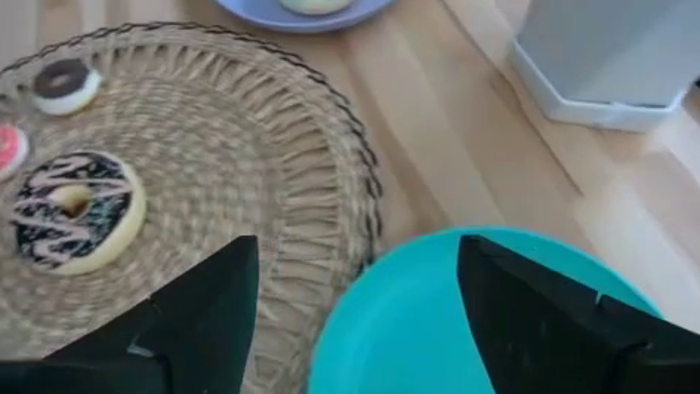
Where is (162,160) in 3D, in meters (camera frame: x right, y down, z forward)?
(-0.135, -0.026, 0.338)

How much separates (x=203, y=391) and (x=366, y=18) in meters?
0.384

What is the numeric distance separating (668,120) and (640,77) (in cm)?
7.2

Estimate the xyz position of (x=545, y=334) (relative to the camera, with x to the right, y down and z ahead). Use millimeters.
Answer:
(30, 21, 77)

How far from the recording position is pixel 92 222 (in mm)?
281

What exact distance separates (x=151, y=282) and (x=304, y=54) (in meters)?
0.212

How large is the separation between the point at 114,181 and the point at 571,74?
302 mm

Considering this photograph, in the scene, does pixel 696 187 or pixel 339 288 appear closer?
pixel 339 288

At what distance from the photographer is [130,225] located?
29.1 cm

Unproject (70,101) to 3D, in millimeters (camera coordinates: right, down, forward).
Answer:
(-210, -72, 346)

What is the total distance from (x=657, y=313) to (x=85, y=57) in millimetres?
443

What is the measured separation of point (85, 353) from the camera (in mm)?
57

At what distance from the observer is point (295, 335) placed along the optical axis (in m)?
0.281

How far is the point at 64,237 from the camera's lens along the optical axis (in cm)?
27.6

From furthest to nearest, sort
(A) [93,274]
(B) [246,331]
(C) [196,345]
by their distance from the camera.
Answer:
1. (A) [93,274]
2. (B) [246,331]
3. (C) [196,345]

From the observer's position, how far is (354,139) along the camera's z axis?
344mm

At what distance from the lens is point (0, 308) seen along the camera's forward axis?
29.0 centimetres

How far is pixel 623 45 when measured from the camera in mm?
279

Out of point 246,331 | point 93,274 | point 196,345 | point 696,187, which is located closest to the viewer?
point 196,345

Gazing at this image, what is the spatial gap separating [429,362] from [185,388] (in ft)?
0.764

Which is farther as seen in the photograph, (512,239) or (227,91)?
(227,91)

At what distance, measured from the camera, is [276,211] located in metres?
0.320

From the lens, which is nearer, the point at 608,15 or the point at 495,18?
the point at 608,15
